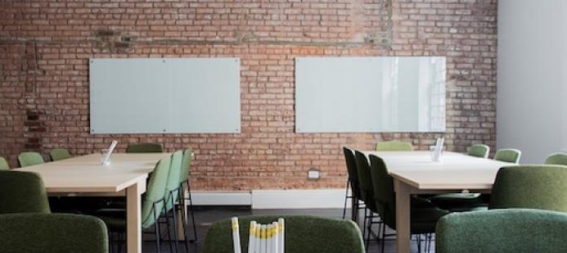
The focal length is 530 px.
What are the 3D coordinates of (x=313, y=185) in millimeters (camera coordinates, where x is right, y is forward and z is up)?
(411, 7334, -812)

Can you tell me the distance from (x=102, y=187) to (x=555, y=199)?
268 centimetres

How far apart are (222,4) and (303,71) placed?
1432 millimetres

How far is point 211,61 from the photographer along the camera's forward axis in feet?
23.6

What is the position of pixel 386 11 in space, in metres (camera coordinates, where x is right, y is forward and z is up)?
(1.40, 7.34, 1.56)

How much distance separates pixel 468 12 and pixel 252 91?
3156 mm

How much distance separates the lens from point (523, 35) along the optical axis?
675 cm

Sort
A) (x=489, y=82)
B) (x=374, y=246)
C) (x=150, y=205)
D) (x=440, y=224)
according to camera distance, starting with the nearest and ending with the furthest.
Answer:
(x=440, y=224) < (x=150, y=205) < (x=374, y=246) < (x=489, y=82)

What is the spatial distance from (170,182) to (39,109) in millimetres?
3757

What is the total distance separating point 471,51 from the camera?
7448 millimetres

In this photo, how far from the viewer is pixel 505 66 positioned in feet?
23.8

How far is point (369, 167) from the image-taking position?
435 centimetres

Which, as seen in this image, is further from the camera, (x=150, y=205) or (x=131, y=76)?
(x=131, y=76)

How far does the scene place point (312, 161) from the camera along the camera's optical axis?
7340 millimetres

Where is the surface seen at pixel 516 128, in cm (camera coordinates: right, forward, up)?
(301, 701, -2)

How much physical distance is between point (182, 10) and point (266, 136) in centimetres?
206

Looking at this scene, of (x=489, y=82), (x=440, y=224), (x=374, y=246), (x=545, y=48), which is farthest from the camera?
(x=489, y=82)

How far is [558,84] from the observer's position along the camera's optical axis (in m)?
6.05

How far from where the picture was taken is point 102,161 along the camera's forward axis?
15.0 ft

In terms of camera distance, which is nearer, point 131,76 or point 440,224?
point 440,224

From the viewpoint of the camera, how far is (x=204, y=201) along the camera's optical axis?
725 centimetres

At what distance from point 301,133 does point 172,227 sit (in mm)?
2309

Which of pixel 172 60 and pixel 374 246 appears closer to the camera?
pixel 374 246
